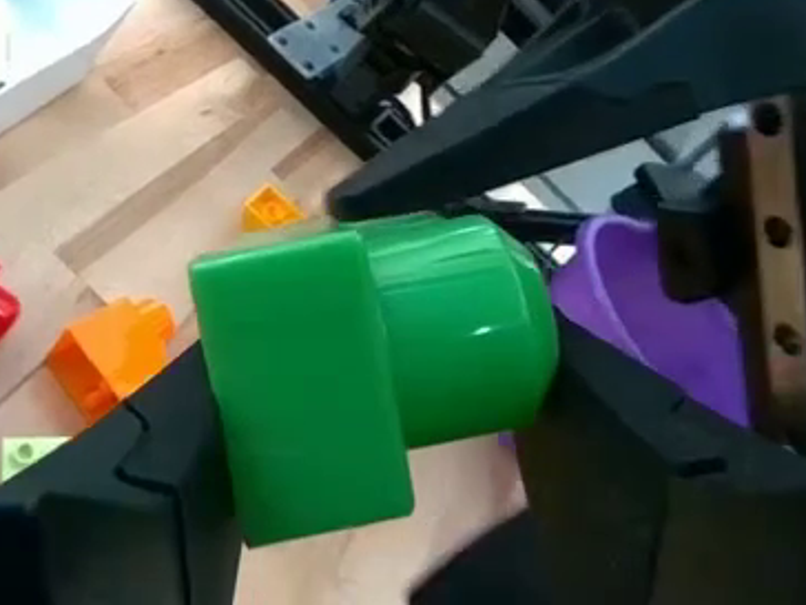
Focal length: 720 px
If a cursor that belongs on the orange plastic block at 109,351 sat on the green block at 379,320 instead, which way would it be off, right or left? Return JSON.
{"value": "right"}

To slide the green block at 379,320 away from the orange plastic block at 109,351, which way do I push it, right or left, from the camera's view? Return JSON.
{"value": "right"}

